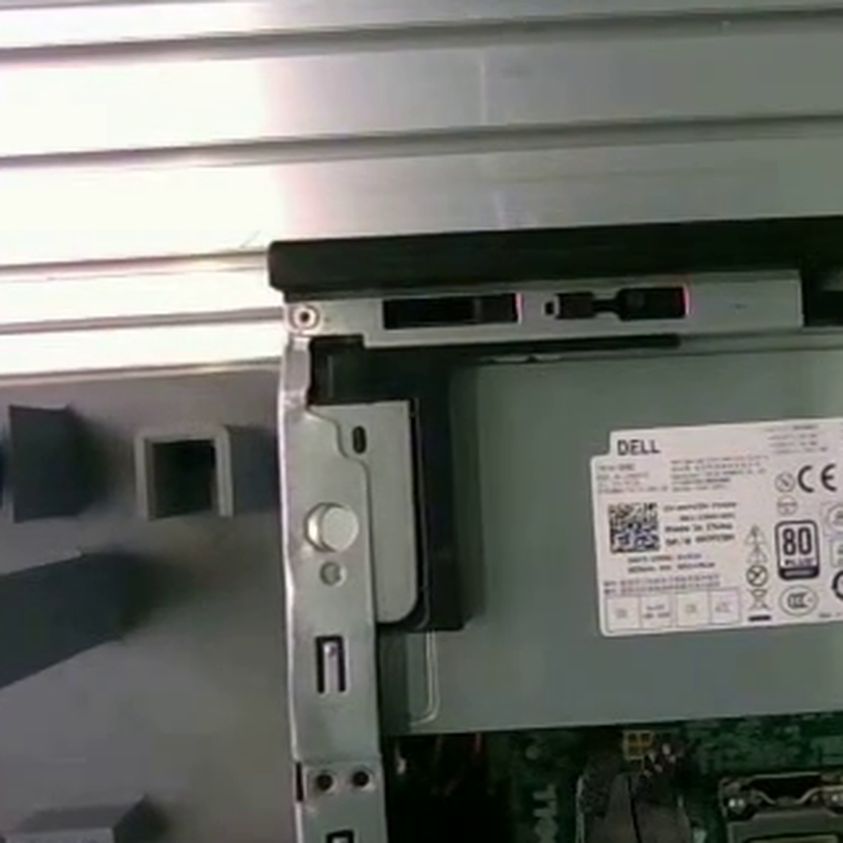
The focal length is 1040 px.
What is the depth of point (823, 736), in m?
0.355
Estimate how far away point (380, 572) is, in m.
0.202
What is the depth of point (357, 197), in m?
0.374
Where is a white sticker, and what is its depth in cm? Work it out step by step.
Pixel: (791, 522)
Opposite edges: (773, 422), (785, 623)
Span in pixels = √((785 − 773)² + (623 − 422)²) = 201 px
True span ≈ 4.2 cm
Depth = focal length × true span ÷ span in pixels = 1040 × 4.2 ÷ 201 = 21.7 cm
